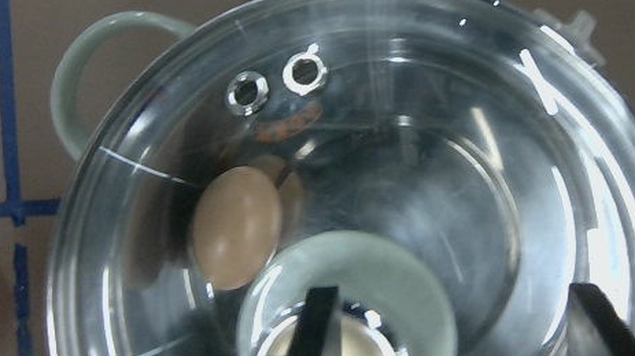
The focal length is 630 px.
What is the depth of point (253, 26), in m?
0.246
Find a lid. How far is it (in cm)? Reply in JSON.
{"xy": [427, 119], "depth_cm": 30.3}
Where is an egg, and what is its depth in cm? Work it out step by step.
Pixel: (239, 212)
Edges: (236, 167), (236, 288)
Apparent size = 288 − 167 = 121 px
Actual size ≈ 5.6 cm
Depth = focal length × actual size ÷ apparent size = 630 × 5.6 ÷ 121 = 29.2 cm
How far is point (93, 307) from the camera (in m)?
0.249
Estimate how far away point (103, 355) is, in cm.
24.9
